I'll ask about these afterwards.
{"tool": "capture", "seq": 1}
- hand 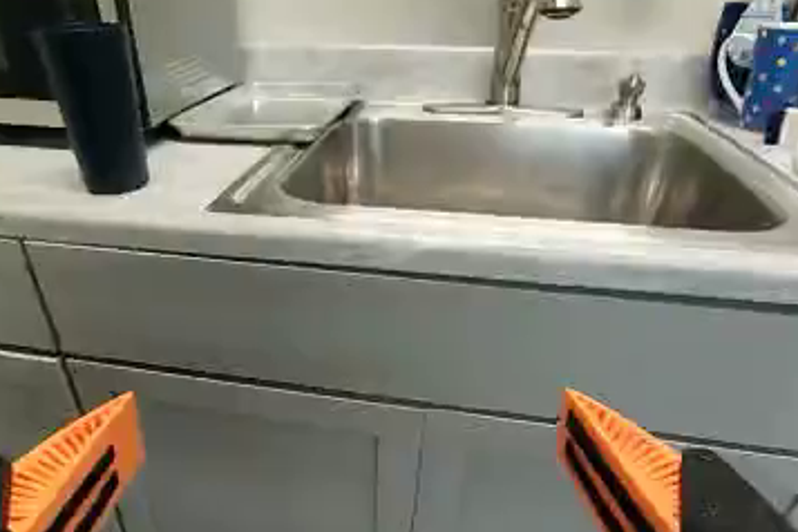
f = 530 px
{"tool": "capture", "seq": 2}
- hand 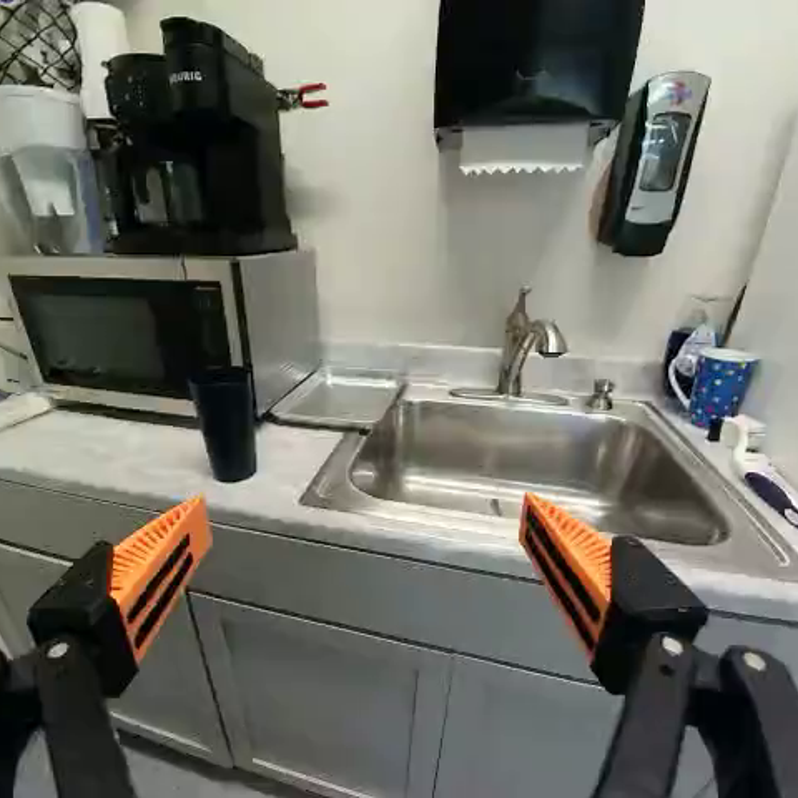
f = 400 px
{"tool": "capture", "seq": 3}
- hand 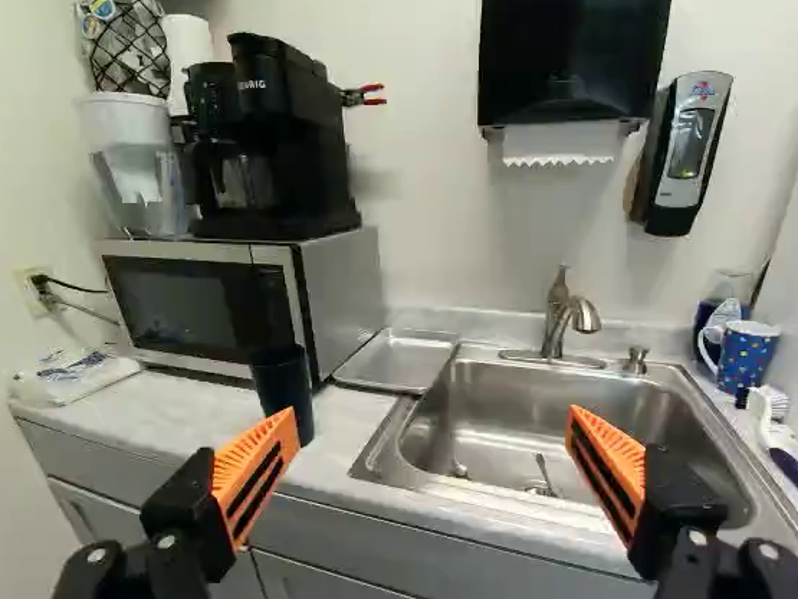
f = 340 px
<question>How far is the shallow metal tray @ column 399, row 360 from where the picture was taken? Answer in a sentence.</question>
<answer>I'd estimate 892 mm.</answer>
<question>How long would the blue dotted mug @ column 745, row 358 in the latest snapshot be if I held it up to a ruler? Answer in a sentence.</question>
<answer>It's 161 mm long.</answer>
